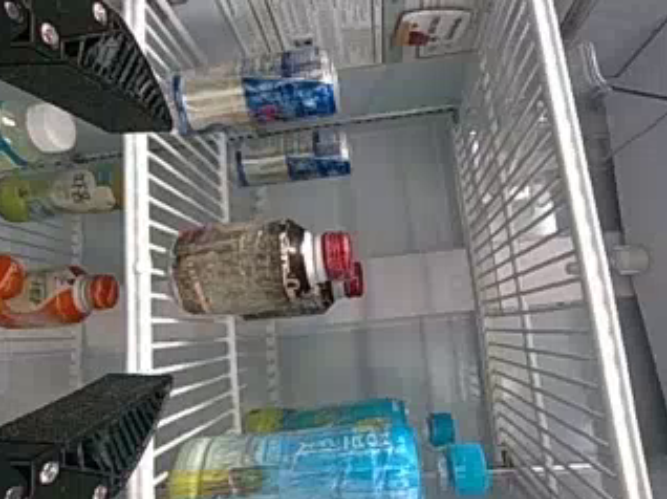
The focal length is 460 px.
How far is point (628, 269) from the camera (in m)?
0.535
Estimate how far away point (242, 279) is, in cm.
32.0
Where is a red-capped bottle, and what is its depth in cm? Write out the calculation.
Pixel: (66, 292)
Endpoints: (49, 269), (55, 325)
Span in the image = √((55 - 49)² + (325 - 269)²) = 56 px
True span ≈ 6.2 cm
Distance = focal length × true span / span in the image = 460 × 6.2 / 56 = 50.9 cm
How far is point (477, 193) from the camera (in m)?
0.562
